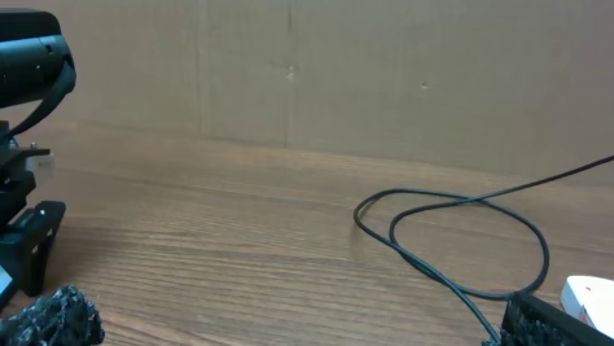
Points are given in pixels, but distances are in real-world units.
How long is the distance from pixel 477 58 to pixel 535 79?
78mm

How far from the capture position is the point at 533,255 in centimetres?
42.2

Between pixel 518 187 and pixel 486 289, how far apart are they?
22.3cm

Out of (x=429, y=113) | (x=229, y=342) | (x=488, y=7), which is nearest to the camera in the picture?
(x=229, y=342)

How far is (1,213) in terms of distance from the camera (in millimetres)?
300

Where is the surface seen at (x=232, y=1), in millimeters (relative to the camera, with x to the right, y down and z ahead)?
(-106, -244, 588)

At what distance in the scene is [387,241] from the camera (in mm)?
431

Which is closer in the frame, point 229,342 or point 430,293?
point 229,342

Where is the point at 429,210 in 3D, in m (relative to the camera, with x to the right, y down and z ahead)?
(0.143, 0.044, 0.496)

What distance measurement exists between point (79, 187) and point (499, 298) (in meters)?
0.485

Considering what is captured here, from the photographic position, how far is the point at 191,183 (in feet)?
1.773

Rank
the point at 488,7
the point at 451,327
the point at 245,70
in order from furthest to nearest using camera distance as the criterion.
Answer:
the point at 245,70, the point at 488,7, the point at 451,327

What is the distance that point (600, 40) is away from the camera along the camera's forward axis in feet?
1.654

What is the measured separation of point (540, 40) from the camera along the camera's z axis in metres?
0.519

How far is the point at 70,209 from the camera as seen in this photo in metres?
0.475

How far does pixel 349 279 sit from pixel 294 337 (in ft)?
0.270

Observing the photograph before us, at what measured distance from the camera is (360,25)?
561mm

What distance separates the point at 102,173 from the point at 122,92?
18.8cm

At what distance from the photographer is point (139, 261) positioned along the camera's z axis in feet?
1.308

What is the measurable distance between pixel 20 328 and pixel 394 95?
0.560 meters

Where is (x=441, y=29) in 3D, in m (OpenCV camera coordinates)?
(0.174, -0.187, 0.540)

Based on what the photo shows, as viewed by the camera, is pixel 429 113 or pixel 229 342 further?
pixel 429 113

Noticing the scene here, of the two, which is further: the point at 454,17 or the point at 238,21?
the point at 238,21
